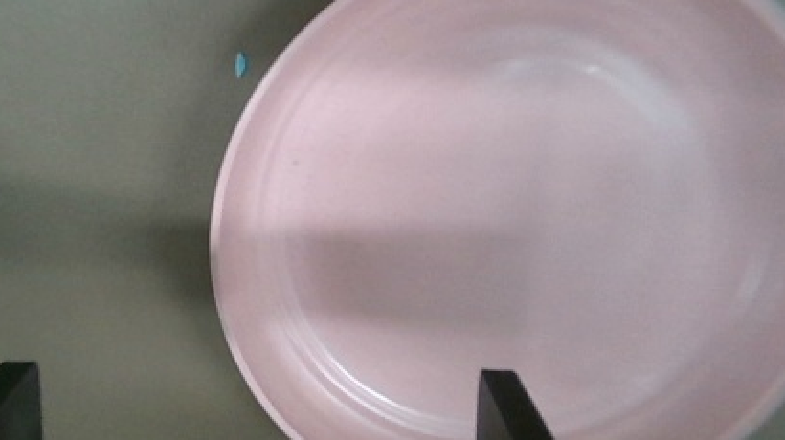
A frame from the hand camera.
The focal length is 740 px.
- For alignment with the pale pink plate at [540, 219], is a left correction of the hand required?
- No
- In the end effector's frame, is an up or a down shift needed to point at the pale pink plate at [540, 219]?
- Up.
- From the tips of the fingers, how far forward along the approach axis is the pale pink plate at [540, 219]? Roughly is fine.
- Roughly 4 in.
